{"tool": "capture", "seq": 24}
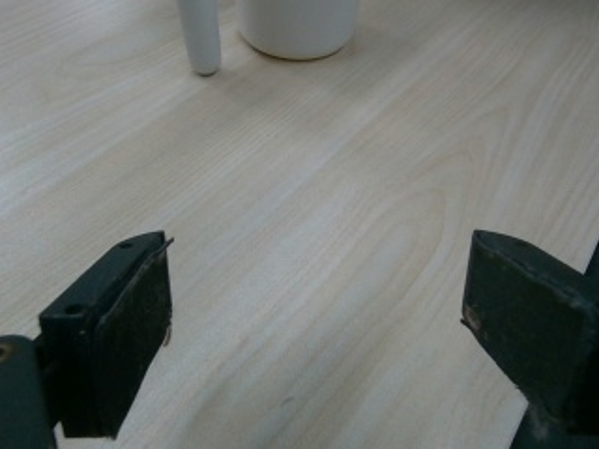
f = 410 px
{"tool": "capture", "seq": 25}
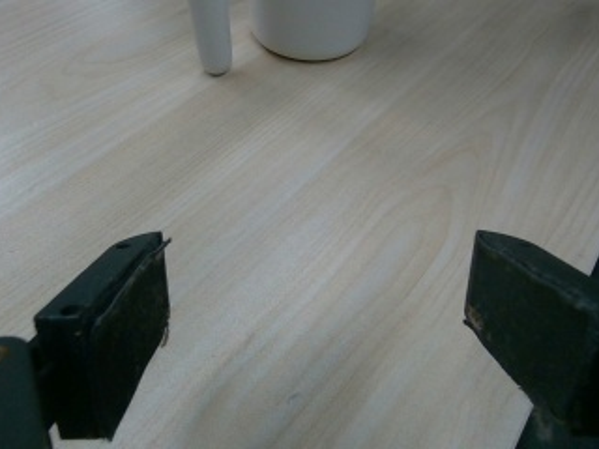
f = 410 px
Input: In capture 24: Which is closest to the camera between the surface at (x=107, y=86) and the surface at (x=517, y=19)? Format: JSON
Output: {"result": "surface at (x=107, y=86)"}
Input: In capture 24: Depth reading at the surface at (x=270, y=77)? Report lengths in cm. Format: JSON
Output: {"result_cm": 22.2}
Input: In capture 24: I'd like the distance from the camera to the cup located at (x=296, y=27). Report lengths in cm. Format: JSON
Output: {"result_cm": 21.2}
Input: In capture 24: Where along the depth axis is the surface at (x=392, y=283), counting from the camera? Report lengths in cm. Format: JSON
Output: {"result_cm": 15.2}
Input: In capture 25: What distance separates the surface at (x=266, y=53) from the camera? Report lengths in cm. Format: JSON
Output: {"result_cm": 23.4}
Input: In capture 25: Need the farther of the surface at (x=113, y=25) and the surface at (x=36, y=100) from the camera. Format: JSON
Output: {"result": "surface at (x=113, y=25)"}
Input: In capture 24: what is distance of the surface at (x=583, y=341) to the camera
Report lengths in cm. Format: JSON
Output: {"result_cm": 6.5}
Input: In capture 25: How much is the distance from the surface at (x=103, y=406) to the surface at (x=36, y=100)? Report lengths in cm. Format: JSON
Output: {"result_cm": 19.1}
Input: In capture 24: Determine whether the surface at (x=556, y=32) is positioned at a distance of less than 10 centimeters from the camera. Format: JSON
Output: {"result": false}
